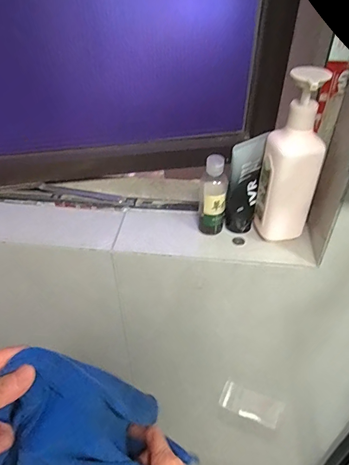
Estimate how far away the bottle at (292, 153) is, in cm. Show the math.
Edges: (309, 65), (280, 241)
Actual size: about 22.9 cm
Apparent size = sqrt((309 - 280)^2 + (241 - 65)^2) = 178 px
Focal length: about 360 px
Depth = focal length * actual size / apparent size = 360 * 22.9 / 178 = 46.3 cm
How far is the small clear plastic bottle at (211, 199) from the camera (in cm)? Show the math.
Edges: (217, 154), (208, 235)
Actual size: about 12.0 cm
Apparent size = sqrt((217 - 208)^2 + (235 - 154)^2) = 81 px
Depth = focal length * actual size / apparent size = 360 * 12.0 / 81 = 53.3 cm
